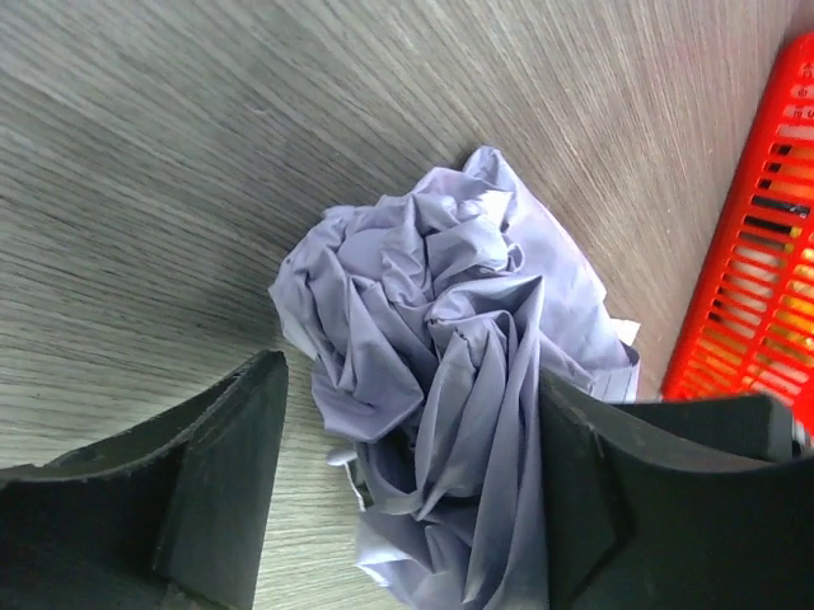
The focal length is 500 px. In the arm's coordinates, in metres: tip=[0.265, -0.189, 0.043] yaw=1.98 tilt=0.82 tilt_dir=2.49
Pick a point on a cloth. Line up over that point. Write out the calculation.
Cloth: at (430, 299)
Spot straight below the gripper: (397, 368)
Gap right in the image ≈ 0.006 m
Gap up in the image ≈ 0.024 m
Image right, in the arm's axes = (cos(yaw), sin(yaw)) = (cos(1.98), sin(1.98)) = (-0.398, 0.917)
Image up, in the arm's axes = (-sin(yaw), cos(yaw)) = (-0.917, -0.398)
Move = gap right × image right + gap up × image up = 0.006 × (-0.398, 0.917) + 0.024 × (-0.917, -0.398) = (-0.024, -0.004) m
New position = tip + move = (0.265, -0.189) + (-0.024, -0.004) = (0.241, -0.193) m
Length of the move = √((-0.024)² + (-0.004)²) = 0.024 m
Lined up already (within 0.02 m)? 0.024 ≥ 0.02, so no
